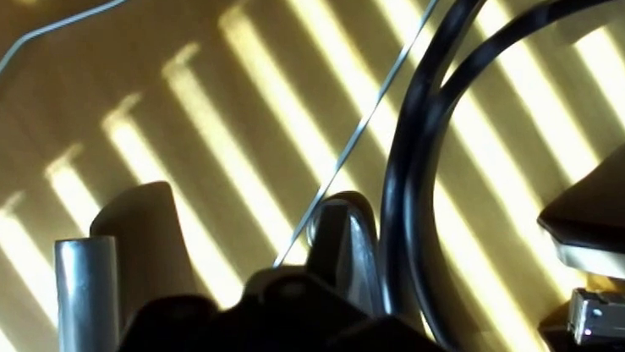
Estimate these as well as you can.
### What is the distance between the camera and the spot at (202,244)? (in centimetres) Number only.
24.7

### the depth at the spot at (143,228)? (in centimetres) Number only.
24.9

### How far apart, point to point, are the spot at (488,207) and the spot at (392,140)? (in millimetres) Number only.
46

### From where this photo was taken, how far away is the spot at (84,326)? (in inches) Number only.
9.2

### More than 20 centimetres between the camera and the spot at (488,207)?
Yes

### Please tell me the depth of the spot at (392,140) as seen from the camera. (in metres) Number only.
0.236

